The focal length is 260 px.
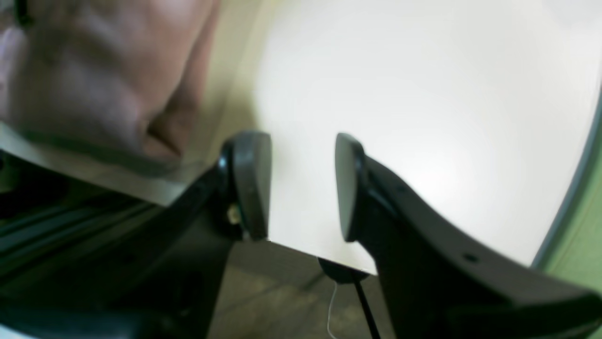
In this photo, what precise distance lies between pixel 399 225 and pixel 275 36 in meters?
0.157

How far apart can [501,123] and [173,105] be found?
0.236m

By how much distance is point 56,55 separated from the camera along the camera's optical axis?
0.172 meters

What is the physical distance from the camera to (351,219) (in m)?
0.092

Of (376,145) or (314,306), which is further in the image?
(314,306)

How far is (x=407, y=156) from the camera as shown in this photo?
7.33 inches

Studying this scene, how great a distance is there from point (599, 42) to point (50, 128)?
1.287 ft

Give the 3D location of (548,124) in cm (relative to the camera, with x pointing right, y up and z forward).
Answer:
(17.5, 3.3, 18.1)

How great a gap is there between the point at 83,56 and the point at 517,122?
30.4 cm

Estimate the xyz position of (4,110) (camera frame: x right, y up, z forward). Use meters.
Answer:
(-0.214, 0.042, 0.181)

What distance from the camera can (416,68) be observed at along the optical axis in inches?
6.99

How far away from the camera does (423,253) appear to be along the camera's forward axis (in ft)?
0.201

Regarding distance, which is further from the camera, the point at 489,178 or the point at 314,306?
the point at 314,306

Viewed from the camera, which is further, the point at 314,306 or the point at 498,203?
the point at 314,306

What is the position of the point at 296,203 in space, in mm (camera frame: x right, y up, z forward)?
(-4, -25, 194)

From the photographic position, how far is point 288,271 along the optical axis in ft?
3.230

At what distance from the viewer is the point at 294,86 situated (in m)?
0.181

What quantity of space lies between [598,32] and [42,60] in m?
0.380

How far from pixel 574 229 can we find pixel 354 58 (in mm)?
207

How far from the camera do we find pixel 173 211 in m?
0.073

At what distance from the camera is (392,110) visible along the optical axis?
18.2 cm
